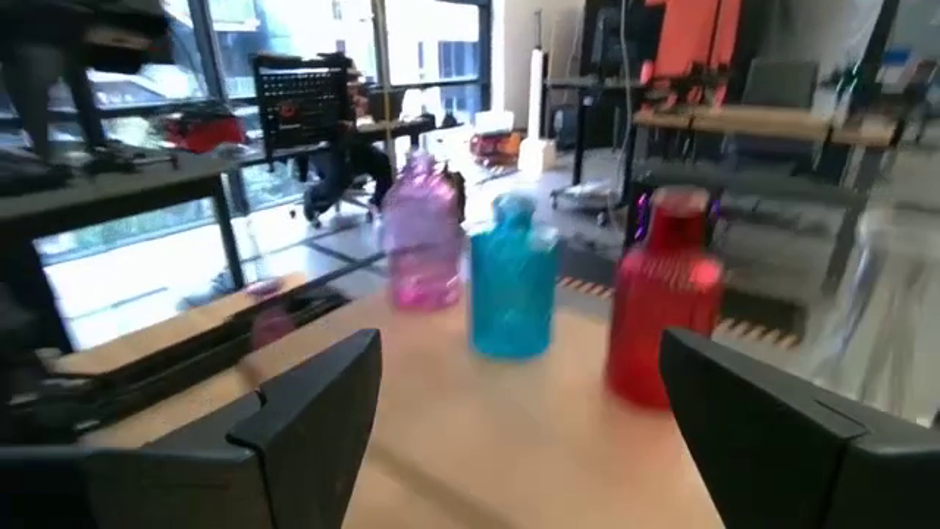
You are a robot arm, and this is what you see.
Robot, how far forward along the gripper's axis is the red vase near [667, 296] from your fingertips?
Answer:
13.7cm.
Determine the left-right offset of the ribbed pink bottle-shaped vase near [422, 232] from the fingertips.
Answer:
Left 5.7cm.
Can you see if the red vase near [667, 296] is left of the fingertips? (yes/no)
Answer:
No.
What's the approach distance from the fingertips to the ribbed pink bottle-shaped vase near [422, 232]?
Answer:
27.1cm.
